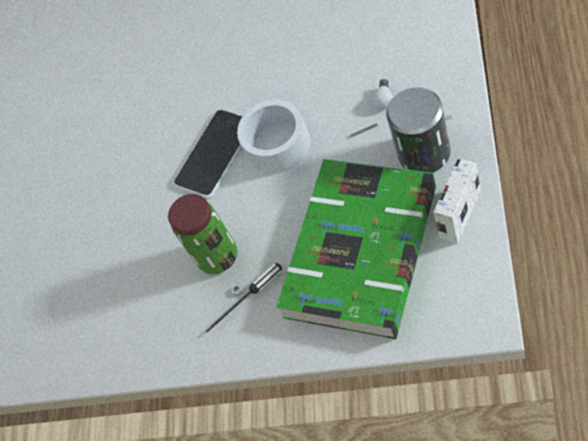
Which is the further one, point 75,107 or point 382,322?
point 75,107

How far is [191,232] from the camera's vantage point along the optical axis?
51.42 inches

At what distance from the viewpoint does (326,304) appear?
1.308 metres

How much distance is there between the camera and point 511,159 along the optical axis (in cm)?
235.6

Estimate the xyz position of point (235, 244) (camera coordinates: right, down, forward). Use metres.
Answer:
(-0.080, 0.034, 1.410)

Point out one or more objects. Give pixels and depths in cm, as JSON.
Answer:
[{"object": "box", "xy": [457, 200], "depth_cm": 129.4}, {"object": "jar", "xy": [202, 233], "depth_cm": 131.5}]

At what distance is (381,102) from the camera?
1455 mm

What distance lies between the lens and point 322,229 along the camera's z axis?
4.471 ft

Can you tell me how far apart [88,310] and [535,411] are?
0.864m

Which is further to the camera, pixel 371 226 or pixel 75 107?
pixel 75 107

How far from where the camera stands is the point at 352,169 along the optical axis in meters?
1.397

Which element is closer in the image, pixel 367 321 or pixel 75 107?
pixel 367 321

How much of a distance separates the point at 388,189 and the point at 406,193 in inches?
1.02

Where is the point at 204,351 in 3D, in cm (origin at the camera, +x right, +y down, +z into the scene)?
(-11.9, 17.3, 135.7)

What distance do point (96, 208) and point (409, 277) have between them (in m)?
0.489

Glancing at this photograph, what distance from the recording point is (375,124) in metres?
1.461

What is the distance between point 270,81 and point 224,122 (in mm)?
98

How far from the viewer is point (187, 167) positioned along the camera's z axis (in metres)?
1.499
